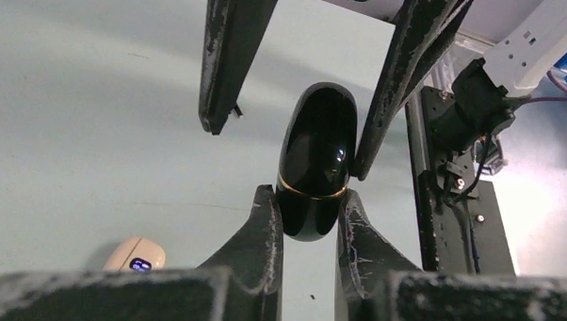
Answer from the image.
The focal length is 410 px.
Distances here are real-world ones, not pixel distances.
how far the point at 344,56 from the point at 445,159 Answer: 23.0cm
From where the camera is, is the point at 124,167 the more distant one compared to the point at 445,159? True or false? Answer: false
Between the point at 526,142 and the point at 500,84, which is further from where the shot was taken? Answer: the point at 526,142
Camera distance of the point at 500,113? Answer: 49.2cm
Estimate the camera's range to the point at 527,274. Answer: 51.4cm
